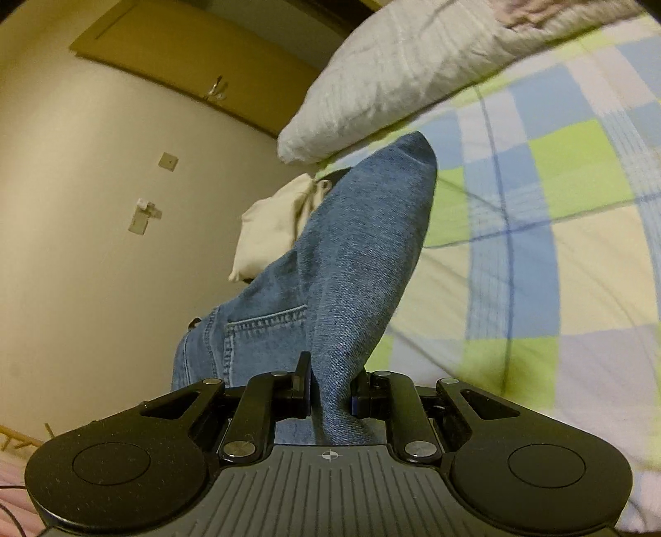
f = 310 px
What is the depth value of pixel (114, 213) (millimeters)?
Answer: Somewhere near 1270 mm.
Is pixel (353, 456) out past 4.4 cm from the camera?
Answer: Yes
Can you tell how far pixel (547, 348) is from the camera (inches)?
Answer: I'd estimate 12.4 in.
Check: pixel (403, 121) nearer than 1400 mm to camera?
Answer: Yes
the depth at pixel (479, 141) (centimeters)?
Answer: Around 49.4 cm.
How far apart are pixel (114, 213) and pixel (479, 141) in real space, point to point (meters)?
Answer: ~1.587 m
